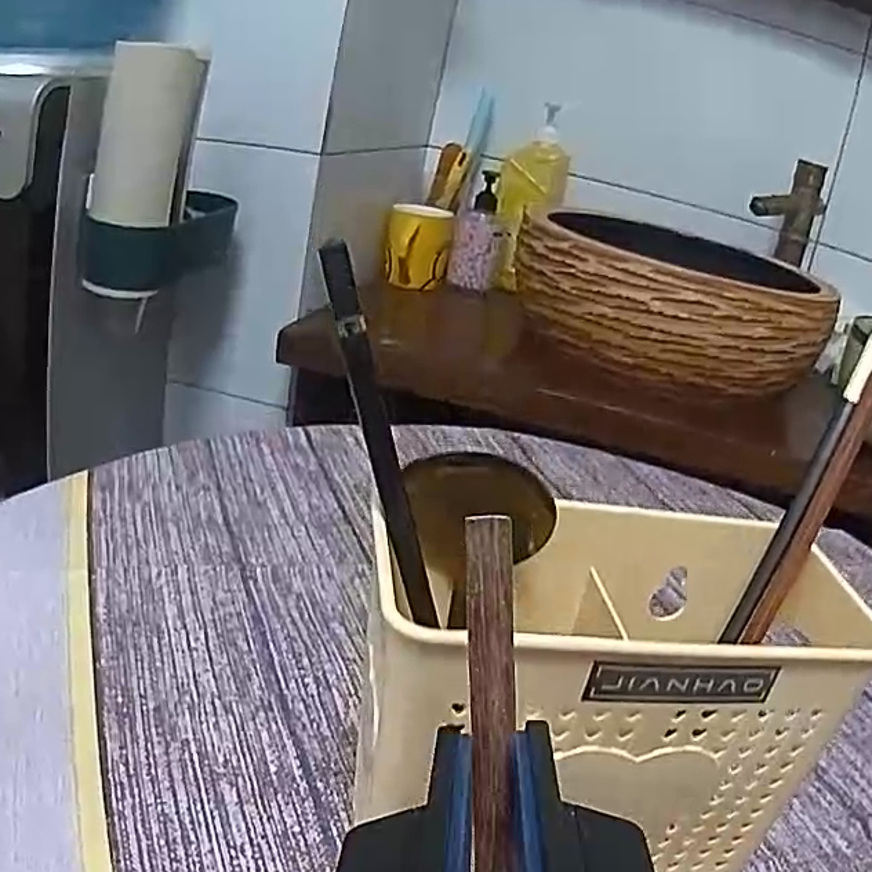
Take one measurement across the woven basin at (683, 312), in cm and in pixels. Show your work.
Real size: about 33.8 cm
Opposite edges: (516, 266), (819, 351)
Size in pixels = sqrt((819 - 516)^2 + (351 - 266)^2) = 315 px
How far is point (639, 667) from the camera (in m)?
0.20
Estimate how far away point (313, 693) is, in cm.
37.6
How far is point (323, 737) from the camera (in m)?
0.35
